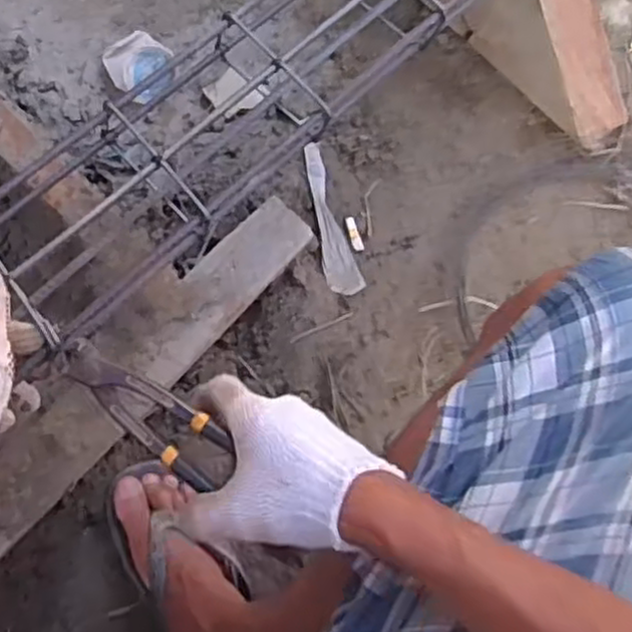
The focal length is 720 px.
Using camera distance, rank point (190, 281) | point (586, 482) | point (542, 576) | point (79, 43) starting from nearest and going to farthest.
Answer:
point (542, 576), point (586, 482), point (190, 281), point (79, 43)

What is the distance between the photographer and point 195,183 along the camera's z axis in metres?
0.790

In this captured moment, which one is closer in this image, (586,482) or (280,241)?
(586,482)

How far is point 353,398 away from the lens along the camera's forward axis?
31.91 inches

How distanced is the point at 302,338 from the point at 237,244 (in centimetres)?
13.2

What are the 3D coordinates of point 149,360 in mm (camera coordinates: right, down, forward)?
(-156, 40, 676)

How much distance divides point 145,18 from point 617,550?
28.67 inches

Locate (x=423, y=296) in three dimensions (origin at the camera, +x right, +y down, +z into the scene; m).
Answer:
(0.114, -0.027, 0.845)

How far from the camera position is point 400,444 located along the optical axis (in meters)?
0.611

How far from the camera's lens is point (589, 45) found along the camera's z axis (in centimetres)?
84.9

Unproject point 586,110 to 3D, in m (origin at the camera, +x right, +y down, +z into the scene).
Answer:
(0.308, -0.244, 0.888)

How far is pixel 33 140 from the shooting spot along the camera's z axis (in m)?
0.675

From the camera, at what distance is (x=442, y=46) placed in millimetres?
908

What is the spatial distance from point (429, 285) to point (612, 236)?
0.240 meters

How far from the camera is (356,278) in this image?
0.835 meters

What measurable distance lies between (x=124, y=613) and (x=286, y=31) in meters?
0.677

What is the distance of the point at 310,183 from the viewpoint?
852 mm

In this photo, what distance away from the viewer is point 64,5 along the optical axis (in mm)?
830

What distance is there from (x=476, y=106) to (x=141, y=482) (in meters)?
0.584

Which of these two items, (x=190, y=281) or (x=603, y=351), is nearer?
(x=603, y=351)

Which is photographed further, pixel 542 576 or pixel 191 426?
pixel 191 426

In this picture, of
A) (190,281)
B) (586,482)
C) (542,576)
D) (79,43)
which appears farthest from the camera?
(79,43)

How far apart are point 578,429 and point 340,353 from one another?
342mm
